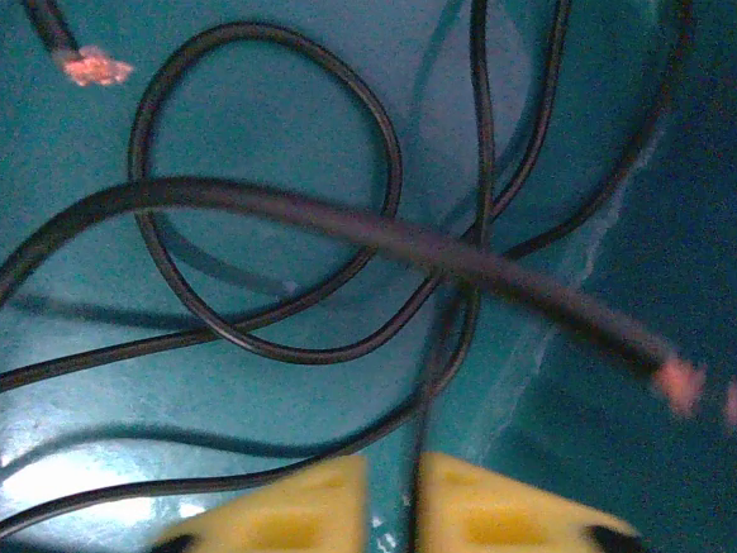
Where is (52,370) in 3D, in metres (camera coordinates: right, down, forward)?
(-0.061, 0.018, 0.096)

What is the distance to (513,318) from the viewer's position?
0.128m

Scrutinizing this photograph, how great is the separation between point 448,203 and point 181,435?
80 mm

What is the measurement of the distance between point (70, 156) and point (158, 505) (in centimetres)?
7.8

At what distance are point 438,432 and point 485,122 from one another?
79 millimetres

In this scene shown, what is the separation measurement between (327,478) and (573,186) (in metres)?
0.092

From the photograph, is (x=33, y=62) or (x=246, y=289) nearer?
(x=33, y=62)

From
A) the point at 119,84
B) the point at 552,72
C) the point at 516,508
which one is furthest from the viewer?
the point at 552,72

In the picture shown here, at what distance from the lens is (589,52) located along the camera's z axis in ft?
0.380

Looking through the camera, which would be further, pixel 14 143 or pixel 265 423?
pixel 265 423

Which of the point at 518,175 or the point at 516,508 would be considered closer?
the point at 516,508

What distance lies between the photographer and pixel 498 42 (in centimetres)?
10.9

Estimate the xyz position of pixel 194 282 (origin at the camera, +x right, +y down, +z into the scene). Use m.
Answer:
(-0.036, 0.001, 0.103)

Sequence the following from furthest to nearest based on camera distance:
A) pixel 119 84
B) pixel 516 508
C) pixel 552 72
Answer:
pixel 552 72, pixel 119 84, pixel 516 508

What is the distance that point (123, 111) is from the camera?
91 mm

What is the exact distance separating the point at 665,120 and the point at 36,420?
15.9 cm

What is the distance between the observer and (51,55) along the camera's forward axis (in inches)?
3.37

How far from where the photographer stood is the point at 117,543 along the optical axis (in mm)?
112

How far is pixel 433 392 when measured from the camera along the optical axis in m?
0.126

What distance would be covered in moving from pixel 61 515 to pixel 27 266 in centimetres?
5.8

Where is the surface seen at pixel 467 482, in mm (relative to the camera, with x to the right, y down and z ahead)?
(16, 32, 76)

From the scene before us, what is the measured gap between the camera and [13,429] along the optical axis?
0.326 feet

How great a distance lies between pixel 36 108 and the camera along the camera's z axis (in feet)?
0.284
